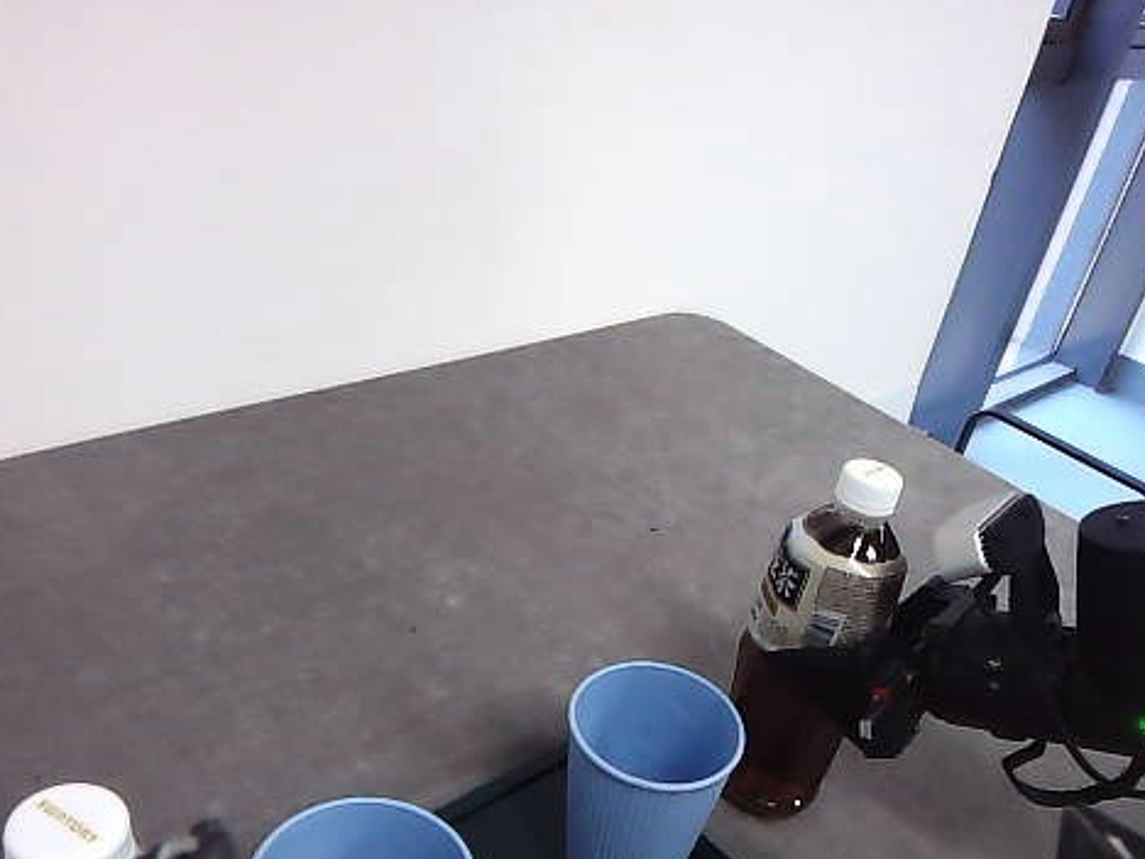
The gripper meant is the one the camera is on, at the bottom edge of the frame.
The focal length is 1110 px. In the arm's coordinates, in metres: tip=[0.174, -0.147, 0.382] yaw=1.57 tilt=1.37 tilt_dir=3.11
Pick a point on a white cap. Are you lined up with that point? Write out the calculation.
White cap: pixel (69, 833)
Spot straight below the gripper: below the image
Offset right in the image ≈ -0.134 m
Offset up in the image ≈ 0.126 m
Image right, in the arm's axes = (cos(yaw), sin(yaw)) = (cos(1.57), sin(1.57)) = (0.001, 1.000)
Image up, in the arm's axes = (-sin(yaw), cos(yaw)) = (-1.000, 0.001)
Move = offset right * image right + offset up * image up = -0.134 * (0.001, 1.000) + 0.126 * (-1.000, 0.001) = (-0.126, -0.134) m
Target = tip + move = (0.174, -0.147) + (-0.126, -0.134) = (0.048, -0.281) m
Distance to move = sqrt((-0.126)^2 + (-0.134)^2) = 0.184 m
Lined up (within 0.02 m)? 0.184 >= 0.02, so no
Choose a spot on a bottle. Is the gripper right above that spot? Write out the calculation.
Bottle: pixel (830, 591)
Spot straight below the gripper: below the image
Offset right in the image ≈ 0.116 m
Offset up in the image ≈ 0.371 m
Image right, in the arm's axes = (cos(yaw), sin(yaw)) = (cos(1.57), sin(1.57)) = (0.001, 1.000)
Image up, in the arm's axes = (-sin(yaw), cos(yaw)) = (-1.000, 0.001)
Move = offset right * image right + offset up * image up = 0.116 * (0.001, 1.000) + 0.371 * (-1.000, 0.001) = (-0.371, 0.116) m
Target = tip + move = (0.174, -0.147) + (-0.371, 0.116) = (-0.197, -0.031) m
Distance to move = sqrt((-0.371)^2 + 0.116^2) = 0.389 m
Lined up (within 0.02 m)? 0.389 >= 0.02, so no
